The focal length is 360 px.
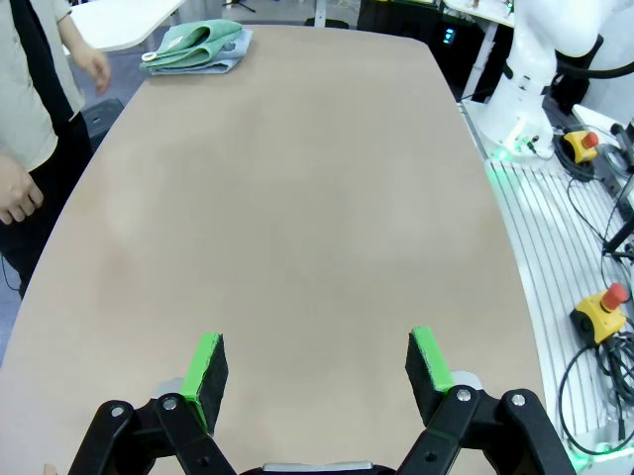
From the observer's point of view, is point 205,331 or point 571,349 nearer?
point 205,331

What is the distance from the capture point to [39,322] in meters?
0.310

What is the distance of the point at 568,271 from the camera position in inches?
22.46

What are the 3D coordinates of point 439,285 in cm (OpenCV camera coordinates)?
(13.6, 4.6, 37.7)

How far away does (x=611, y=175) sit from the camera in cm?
72.3

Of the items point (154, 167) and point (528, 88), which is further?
point (528, 88)

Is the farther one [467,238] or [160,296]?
[467,238]

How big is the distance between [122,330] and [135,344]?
2.3cm

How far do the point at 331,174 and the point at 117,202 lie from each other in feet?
0.927

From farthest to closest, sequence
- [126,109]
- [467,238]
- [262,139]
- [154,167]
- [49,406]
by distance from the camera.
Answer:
1. [126,109]
2. [262,139]
3. [154,167]
4. [467,238]
5. [49,406]

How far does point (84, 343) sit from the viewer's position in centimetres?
30.5

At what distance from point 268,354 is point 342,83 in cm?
49.3

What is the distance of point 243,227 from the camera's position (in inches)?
15.88

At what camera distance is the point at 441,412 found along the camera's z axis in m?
0.086

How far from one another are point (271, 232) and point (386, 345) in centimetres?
17.6

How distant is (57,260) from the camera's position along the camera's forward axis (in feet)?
1.171

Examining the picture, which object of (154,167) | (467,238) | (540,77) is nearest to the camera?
(467,238)

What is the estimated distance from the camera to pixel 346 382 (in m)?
0.311

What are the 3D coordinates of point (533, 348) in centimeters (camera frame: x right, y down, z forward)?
(24.3, 11.7, 33.7)

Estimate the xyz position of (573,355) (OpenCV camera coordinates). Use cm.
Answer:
(43.3, 18.9, 47.3)

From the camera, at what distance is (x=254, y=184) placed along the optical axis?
443mm

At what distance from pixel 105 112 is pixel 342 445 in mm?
1524

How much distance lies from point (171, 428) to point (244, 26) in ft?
2.926
